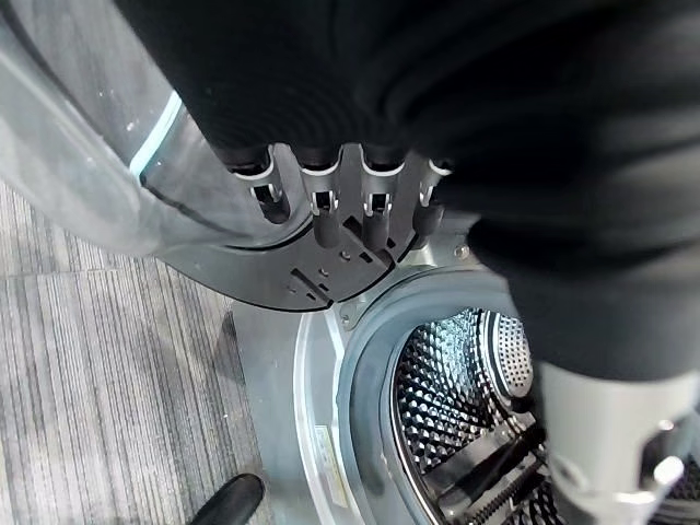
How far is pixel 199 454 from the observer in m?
0.515

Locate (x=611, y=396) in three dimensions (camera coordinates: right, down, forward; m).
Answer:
(0.046, 0.021, 0.062)

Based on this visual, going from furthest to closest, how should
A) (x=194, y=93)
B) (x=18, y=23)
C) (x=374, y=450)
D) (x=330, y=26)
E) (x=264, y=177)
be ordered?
(x=374, y=450)
(x=18, y=23)
(x=264, y=177)
(x=194, y=93)
(x=330, y=26)

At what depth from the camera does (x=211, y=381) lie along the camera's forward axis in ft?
1.801

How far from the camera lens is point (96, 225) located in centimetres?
25.1

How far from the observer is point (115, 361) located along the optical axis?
1.608 ft

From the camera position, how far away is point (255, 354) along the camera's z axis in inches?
19.67

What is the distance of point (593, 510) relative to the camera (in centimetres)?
8.1

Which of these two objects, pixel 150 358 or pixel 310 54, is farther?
pixel 150 358

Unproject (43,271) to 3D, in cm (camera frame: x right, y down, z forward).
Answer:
(-43.8, -1.6, 47.1)

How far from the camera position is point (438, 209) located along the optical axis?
0.134 metres

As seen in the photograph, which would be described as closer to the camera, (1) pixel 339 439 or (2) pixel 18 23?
(2) pixel 18 23

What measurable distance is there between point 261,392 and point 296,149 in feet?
1.489

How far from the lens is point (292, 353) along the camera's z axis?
1.356 ft

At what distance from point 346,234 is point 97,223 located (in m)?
0.185

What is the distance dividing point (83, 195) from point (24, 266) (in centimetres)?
35.3

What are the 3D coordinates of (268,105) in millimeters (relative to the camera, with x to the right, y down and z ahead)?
(-19, -38, 72)

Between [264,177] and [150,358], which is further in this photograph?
[150,358]

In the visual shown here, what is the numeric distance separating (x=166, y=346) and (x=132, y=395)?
0.079 m

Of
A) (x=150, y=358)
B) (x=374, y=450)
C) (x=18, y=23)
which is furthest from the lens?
(x=150, y=358)

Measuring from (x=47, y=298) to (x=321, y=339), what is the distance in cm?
40.0

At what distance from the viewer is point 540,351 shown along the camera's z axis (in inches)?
2.72

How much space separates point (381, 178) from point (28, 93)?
225 millimetres
